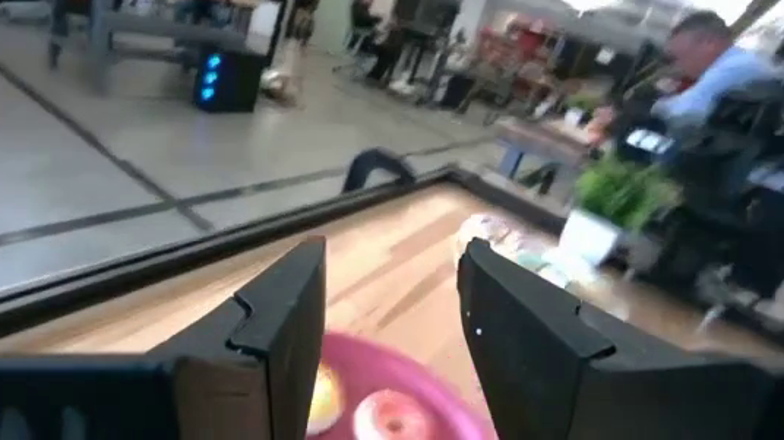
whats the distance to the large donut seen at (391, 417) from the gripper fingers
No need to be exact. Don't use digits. twenty-two centimetres
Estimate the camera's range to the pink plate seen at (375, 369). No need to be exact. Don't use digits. thirty-three centimetres
